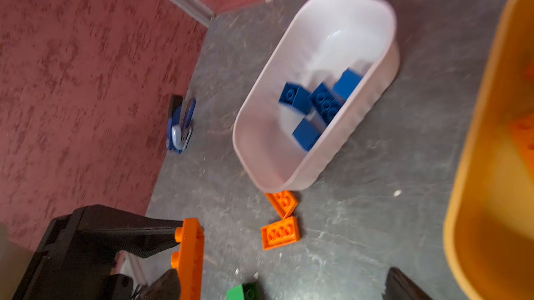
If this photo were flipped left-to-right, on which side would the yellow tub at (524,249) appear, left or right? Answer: left
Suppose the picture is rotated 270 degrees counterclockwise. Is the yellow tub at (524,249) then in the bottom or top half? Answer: bottom
